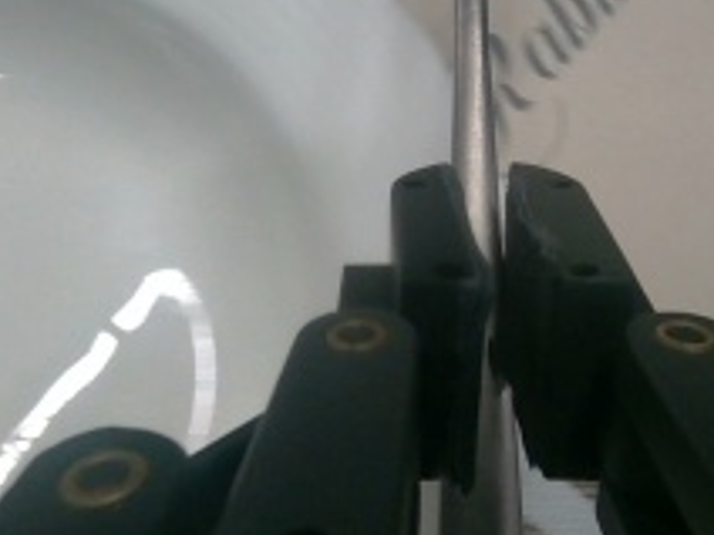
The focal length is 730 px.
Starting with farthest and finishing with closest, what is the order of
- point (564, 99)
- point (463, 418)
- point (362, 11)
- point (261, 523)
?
point (564, 99) → point (362, 11) → point (463, 418) → point (261, 523)

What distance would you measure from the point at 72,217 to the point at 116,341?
0.027 meters

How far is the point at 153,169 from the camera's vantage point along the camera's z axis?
0.506 feet

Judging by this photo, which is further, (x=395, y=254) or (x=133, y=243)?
(x=133, y=243)

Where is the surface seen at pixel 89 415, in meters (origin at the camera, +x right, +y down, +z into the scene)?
(-0.050, 0.028, 0.141)

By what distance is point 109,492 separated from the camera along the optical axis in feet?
0.204

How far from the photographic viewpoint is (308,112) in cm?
13.8

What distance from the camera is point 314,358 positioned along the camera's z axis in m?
0.077

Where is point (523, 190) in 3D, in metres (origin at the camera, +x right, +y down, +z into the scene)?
(0.024, -0.011, 0.102)

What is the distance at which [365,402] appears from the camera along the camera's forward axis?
0.069 m

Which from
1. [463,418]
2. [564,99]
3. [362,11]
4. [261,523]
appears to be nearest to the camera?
[261,523]

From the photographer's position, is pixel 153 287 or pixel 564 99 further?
pixel 564 99

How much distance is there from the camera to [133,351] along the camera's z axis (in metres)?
0.146

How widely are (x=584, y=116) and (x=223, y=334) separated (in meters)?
0.098

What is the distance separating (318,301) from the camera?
13.8cm

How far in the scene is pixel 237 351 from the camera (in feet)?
0.475

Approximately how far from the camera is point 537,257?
0.086m

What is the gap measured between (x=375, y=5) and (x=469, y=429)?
8.6 cm

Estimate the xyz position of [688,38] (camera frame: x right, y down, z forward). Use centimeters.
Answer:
(8.4, -5.8, 18.0)

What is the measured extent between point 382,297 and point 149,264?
0.240ft

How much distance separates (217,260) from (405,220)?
2.43 inches

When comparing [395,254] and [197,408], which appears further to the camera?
[197,408]
